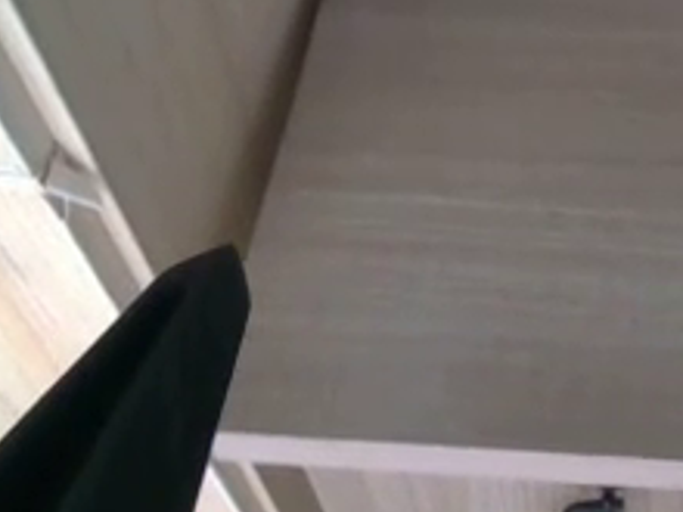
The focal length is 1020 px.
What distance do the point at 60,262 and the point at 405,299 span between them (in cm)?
14.2

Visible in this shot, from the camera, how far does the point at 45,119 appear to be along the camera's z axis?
1.262 ft

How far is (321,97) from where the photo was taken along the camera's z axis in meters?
0.551

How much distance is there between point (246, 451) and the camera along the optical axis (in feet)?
1.470

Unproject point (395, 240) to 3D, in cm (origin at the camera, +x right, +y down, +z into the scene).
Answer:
(2.6, -0.6, 48.8)

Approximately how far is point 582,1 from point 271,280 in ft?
0.801

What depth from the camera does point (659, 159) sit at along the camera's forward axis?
496mm

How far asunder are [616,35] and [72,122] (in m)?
0.302

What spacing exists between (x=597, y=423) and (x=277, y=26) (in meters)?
0.275

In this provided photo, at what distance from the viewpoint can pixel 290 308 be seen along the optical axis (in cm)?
47.3

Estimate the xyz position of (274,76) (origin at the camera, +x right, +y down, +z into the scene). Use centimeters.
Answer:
(-3.3, -9.3, 56.1)

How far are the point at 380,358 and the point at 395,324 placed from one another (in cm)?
1.9

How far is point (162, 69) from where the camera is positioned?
0.448m

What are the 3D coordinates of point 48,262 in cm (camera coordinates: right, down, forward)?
(-11.2, 0.4, 43.2)

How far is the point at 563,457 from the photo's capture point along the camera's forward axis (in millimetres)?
410

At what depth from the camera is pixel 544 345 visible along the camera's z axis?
0.442m

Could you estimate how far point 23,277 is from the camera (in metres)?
0.446
